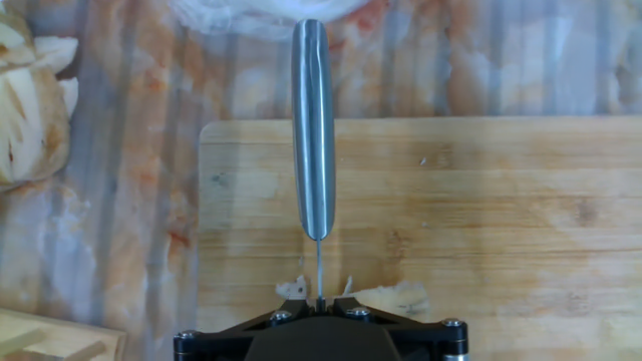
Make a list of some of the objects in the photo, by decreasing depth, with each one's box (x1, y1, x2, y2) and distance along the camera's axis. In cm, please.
1. clear plastic bag: [448, 0, 636, 115]; 34.0 cm
2. cut pale vegetable: [34, 36, 78, 73]; 33.4 cm
3. cut pale vegetable: [58, 78, 78, 116]; 33.0 cm
4. wooden cutting board: [198, 117, 642, 360]; 31.0 cm
5. cut pale vegetable: [0, 67, 69, 187]; 30.8 cm
6. white vegetable piece: [276, 276, 308, 300]; 30.6 cm
7. cut pale vegetable: [0, 8, 35, 67]; 30.2 cm

